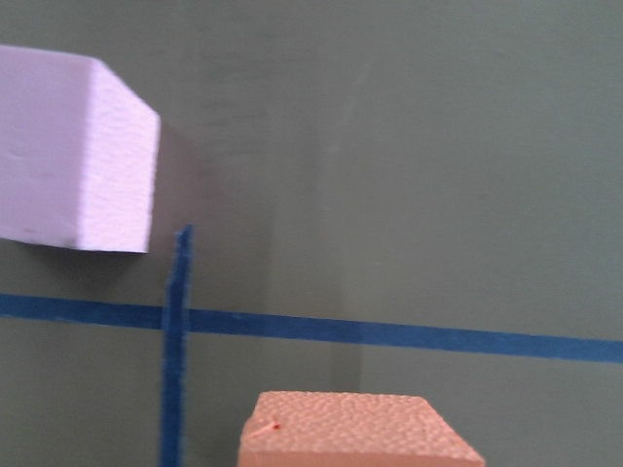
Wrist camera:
Query: So how far away from us is the surface at [245, 407] in this picture?
1. 27.7 cm
2. 19.3 cm
Result: 2
Query: Say the depth of the surface at [227, 242].
1. 11.4 cm
2. 19.7 cm
Result: 2
Query: Estimate depth: the surface at [227, 198].
1. 27.8 cm
2. 19.8 cm
Result: 2
Query: quick q: the surface at [6, 151] farther from cam than the surface at [346, 301]?
1. No
2. Yes
Result: 1
Query: Length of the straight line joining the surface at [232, 137] and the surface at [227, 242]?
1. 4.6 cm
2. 6.5 cm
Result: 1
Query: What distance separates the surface at [232, 137] from the camera?
1. 19.9 cm
2. 9.8 cm
Result: 1
